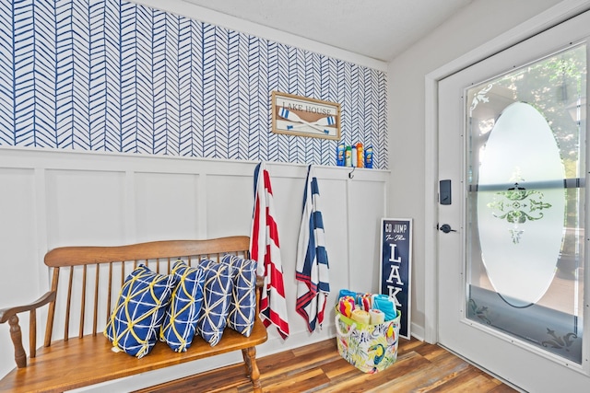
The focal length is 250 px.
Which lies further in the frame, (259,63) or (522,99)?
(259,63)

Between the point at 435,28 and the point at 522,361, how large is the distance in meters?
2.27

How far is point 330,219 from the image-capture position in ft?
6.70

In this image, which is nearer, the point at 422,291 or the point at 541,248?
the point at 541,248

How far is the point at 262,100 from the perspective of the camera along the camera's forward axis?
1.85 m

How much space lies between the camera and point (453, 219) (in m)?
1.81

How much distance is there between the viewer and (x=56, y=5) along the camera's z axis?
1358 millimetres

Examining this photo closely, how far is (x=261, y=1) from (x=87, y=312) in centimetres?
214

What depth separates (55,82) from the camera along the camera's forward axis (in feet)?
4.45

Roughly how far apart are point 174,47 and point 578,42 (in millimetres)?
2214

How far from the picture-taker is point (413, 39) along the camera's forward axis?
2004 mm

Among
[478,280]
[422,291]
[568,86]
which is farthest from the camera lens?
[422,291]

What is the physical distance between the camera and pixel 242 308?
1.27 metres

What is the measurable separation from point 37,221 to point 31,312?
47cm

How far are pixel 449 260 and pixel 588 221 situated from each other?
77 cm

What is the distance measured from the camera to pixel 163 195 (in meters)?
1.57

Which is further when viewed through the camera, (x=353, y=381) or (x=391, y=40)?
(x=391, y=40)

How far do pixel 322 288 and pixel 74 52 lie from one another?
6.90 ft

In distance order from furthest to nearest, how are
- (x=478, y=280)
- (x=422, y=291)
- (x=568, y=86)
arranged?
(x=422, y=291)
(x=478, y=280)
(x=568, y=86)

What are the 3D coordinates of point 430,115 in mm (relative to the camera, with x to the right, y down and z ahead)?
(1050, -626, 1931)

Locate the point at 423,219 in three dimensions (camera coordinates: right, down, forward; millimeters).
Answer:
(1025, 184, 1994)

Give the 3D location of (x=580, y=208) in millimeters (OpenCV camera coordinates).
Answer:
(1426, 60, 1250)

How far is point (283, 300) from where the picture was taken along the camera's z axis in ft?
5.68
